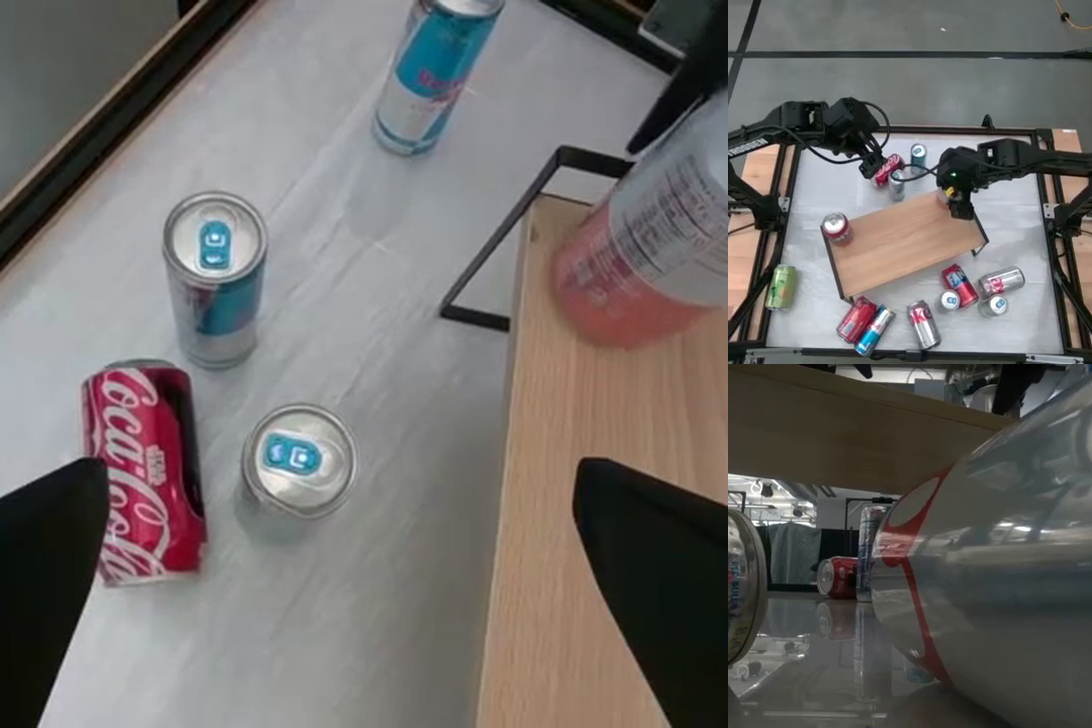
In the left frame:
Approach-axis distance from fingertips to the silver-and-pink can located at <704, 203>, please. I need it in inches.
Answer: Something like 4.8 in.
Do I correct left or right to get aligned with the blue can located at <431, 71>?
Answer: Right, I think.
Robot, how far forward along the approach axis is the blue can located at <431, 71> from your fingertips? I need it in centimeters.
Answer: Roughly 36.9 cm.
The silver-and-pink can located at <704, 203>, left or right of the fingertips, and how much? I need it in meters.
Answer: Close to 0.131 m to the right.
